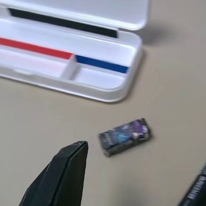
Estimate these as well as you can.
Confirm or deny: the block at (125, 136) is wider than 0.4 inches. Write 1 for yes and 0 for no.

1

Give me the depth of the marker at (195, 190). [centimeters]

16 centimeters.

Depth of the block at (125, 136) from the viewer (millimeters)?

184 millimeters.

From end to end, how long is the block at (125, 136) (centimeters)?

4 centimeters.

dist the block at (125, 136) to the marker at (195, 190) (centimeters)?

7 centimeters.

